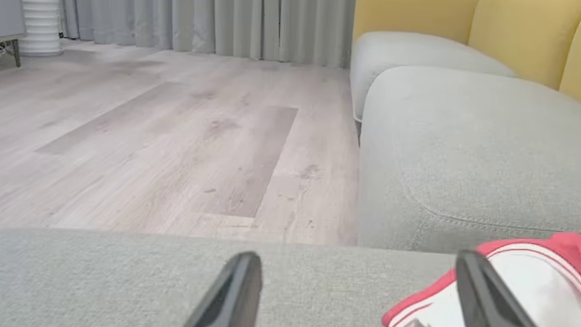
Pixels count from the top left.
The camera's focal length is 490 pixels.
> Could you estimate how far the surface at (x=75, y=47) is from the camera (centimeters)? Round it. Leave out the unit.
344
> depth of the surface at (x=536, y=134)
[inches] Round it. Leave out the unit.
29
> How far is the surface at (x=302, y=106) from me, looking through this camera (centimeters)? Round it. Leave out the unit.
238
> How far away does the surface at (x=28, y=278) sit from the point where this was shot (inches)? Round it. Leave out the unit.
13
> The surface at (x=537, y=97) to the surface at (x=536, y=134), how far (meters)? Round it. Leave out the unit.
0.44
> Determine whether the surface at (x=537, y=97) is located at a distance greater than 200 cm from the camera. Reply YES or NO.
NO
